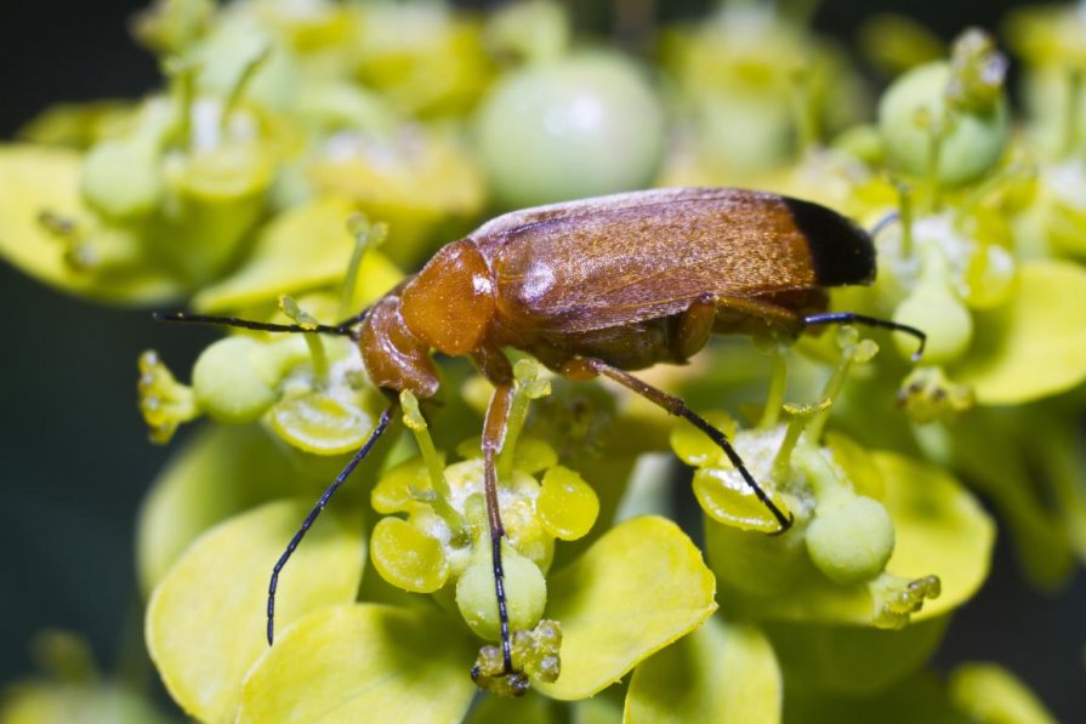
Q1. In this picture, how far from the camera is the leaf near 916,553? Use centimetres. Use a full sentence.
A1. The leaf near 916,553 sits 4.1 centimeters from the camera.

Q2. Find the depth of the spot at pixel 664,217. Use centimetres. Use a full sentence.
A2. In camera coordinates, the spot at pixel 664,217 has a depth of 4.1 centimeters.

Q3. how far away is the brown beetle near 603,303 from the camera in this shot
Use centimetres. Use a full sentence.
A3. Seen from the camera, the brown beetle near 603,303 lies at a depth of 4.0 centimeters.

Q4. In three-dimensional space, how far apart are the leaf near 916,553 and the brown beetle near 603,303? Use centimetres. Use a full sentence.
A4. A straight line from the leaf near 916,553 to the brown beetle near 603,303 would be 0.8 centimeters long.

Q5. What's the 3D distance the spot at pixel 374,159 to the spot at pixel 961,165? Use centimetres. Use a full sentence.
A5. The actual distance between the spot at pixel 374,159 and the spot at pixel 961,165 is close to 1.4 centimeters.

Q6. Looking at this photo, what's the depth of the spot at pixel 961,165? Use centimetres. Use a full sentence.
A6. The estimated depth of the spot at pixel 961,165 from the camera is 4.4 centimeters.

